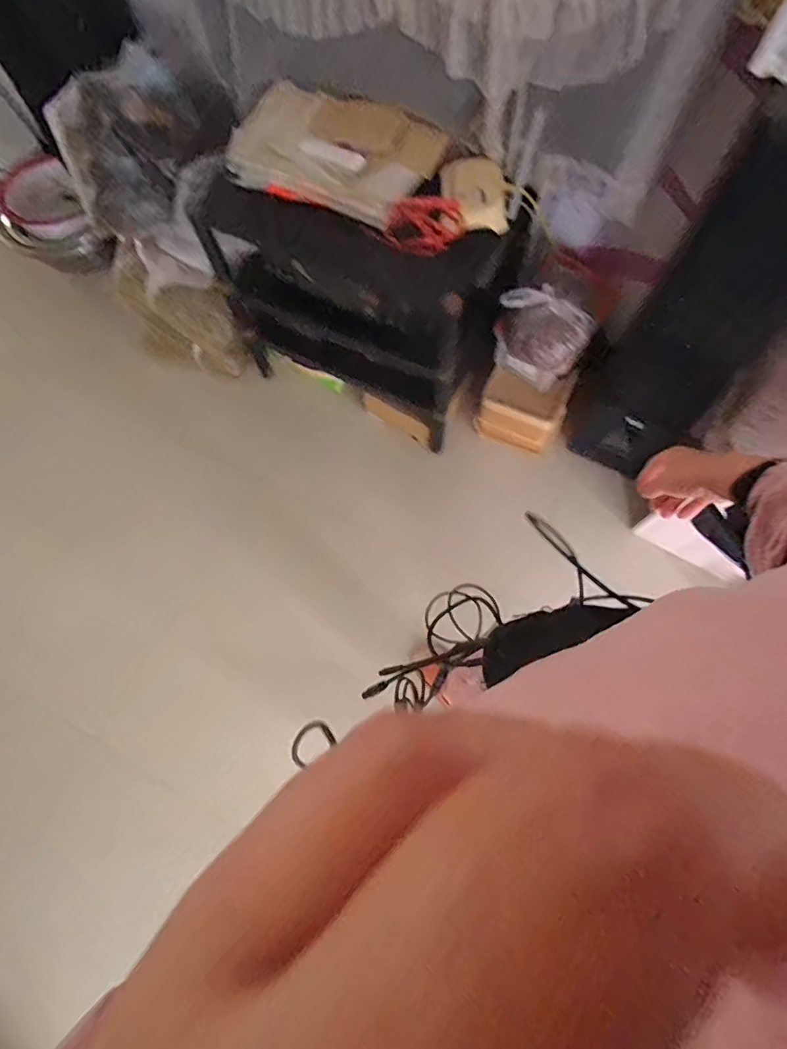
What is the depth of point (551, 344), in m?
1.169
